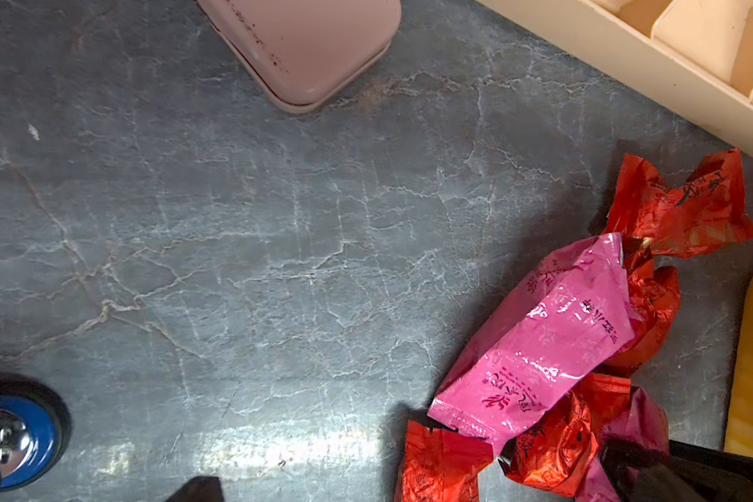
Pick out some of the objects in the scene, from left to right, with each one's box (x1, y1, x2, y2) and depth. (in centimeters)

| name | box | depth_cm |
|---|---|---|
| pink candy packet | [428, 233, 634, 456] | 21.6 |
| red candy packet | [503, 373, 632, 498] | 23.3 |
| red candy packet | [602, 251, 681, 377] | 24.8 |

